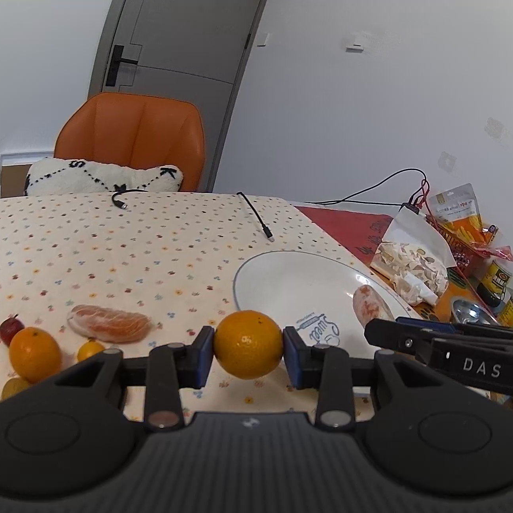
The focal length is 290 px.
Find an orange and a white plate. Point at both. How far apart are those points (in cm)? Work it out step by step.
Orange: at (248, 339), depth ≈ 13.4 cm
White plate: at (304, 291), depth ≈ 33.9 cm
Offset in the image plane ≈ 6.5 cm
Depth offset = 33.9 - 13.4 = 20.5 cm
Distance = √(offset in the image plane² + depth offset²) = √(6.5² + 20.5²) = 21.5 cm
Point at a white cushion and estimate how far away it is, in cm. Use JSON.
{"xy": [50, 175], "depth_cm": 63.8}
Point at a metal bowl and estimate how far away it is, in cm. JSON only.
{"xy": [465, 312], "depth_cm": 36.0}
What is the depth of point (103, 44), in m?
1.04
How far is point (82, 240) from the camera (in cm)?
31.8
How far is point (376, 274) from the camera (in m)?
0.47
